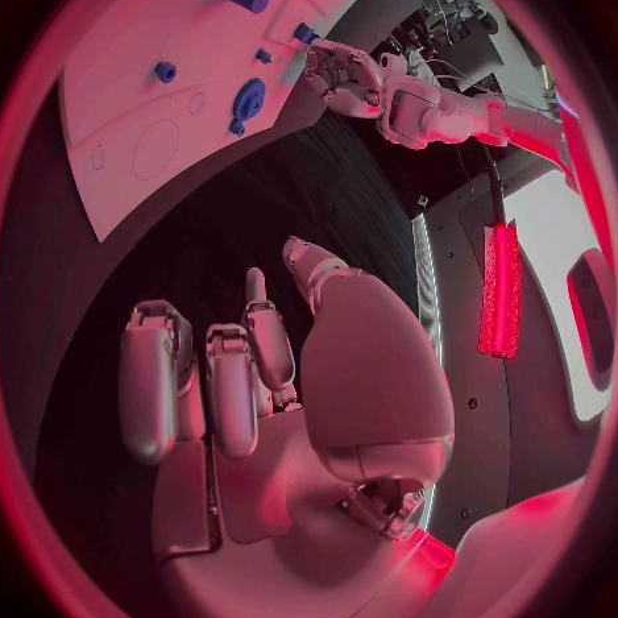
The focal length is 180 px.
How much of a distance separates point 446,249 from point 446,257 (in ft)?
0.404

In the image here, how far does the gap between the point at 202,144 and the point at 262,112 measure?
148 millimetres

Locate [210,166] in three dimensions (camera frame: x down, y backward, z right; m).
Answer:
(-0.222, -0.269, -0.190)

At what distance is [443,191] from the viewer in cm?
224.5

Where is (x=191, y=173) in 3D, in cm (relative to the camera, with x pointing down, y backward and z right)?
(-19.0, -23.2, -20.3)

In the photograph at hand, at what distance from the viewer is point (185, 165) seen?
7.21 inches

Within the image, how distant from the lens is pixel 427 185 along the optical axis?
89.62 inches

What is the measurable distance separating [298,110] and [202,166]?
0.335 m

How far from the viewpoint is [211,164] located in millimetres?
266

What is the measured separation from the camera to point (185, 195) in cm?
25.2

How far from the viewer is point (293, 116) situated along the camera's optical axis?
397 mm

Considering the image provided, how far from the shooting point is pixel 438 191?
7.477 ft

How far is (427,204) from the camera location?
2.480 metres

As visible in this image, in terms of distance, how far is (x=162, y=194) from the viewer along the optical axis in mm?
195

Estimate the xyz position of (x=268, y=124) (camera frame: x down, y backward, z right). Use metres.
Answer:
(-0.334, -0.309, -0.089)

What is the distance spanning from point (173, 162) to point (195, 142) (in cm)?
3.9
